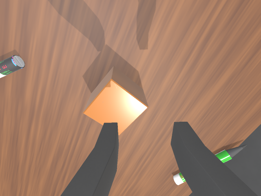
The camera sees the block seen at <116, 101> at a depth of 140 mm.
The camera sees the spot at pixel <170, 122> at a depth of 212 mm.
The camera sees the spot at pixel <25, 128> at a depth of 204 mm.
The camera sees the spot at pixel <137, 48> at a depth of 163 mm.
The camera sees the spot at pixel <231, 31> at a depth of 160 mm.
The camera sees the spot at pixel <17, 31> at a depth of 149 mm.
